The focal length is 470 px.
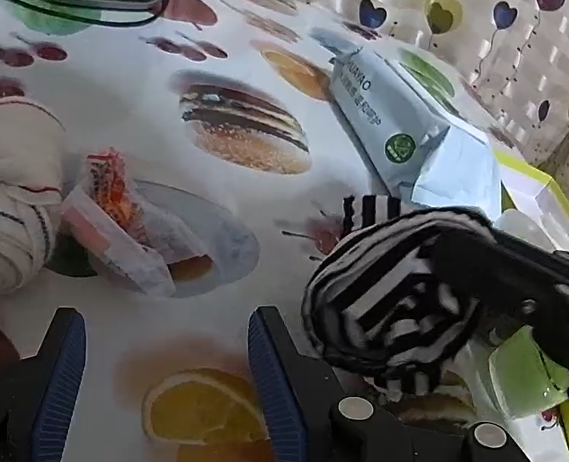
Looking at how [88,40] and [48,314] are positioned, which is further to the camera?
[88,40]

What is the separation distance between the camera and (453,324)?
15.7 cm

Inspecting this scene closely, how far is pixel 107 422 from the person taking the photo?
0.150 meters

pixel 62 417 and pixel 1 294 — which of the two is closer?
pixel 62 417

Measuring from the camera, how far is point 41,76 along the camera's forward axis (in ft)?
0.803

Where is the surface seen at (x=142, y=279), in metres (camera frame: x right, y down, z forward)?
(-0.051, 0.018, 0.163)

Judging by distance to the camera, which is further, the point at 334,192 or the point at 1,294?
the point at 334,192

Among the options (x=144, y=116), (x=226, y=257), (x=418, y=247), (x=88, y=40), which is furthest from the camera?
(x=88, y=40)

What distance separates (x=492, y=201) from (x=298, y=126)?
0.521 feet

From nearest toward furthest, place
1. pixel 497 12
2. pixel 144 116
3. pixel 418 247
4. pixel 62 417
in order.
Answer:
pixel 62 417
pixel 418 247
pixel 144 116
pixel 497 12

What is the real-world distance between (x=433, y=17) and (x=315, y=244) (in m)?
0.610

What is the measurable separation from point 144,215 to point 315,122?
0.186 metres

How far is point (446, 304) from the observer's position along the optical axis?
0.510 feet

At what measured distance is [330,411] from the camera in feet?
0.276

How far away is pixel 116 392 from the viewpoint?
0.159m

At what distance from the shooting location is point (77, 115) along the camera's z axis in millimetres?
239

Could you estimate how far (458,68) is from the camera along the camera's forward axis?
0.727 metres

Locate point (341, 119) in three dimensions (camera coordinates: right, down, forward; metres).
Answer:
(0.050, -0.090, 0.380)

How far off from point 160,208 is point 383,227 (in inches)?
4.60

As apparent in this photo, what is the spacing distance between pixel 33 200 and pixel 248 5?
1.339 feet

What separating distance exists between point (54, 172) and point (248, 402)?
0.395ft

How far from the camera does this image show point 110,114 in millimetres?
252

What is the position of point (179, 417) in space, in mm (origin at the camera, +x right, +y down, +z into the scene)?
(-37, 72, 165)
